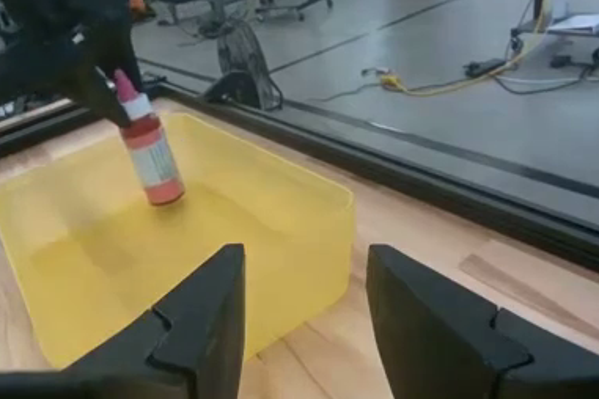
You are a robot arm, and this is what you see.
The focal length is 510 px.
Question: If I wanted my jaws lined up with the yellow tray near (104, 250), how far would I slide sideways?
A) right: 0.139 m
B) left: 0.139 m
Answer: B

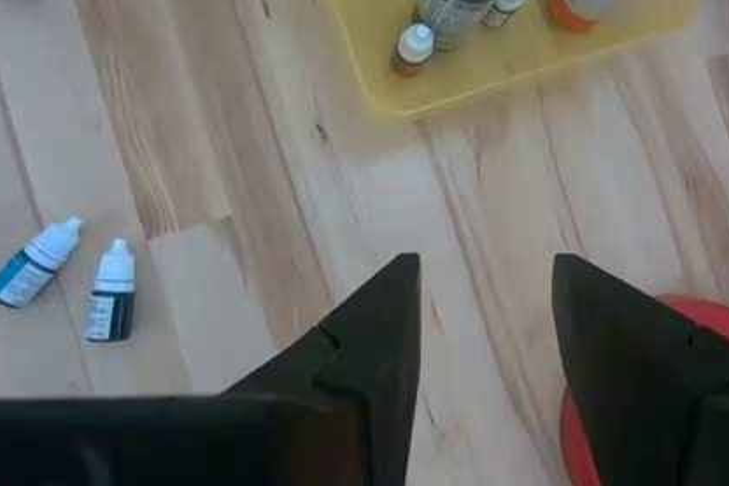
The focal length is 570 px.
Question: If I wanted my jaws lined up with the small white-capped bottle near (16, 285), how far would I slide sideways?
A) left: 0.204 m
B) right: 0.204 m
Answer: A

